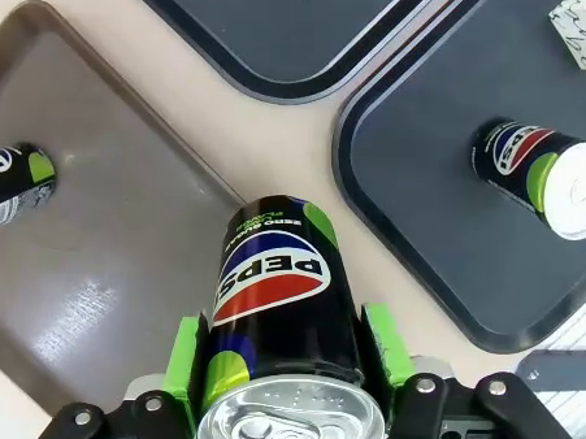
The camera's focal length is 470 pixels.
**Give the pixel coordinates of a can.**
<277, 317>

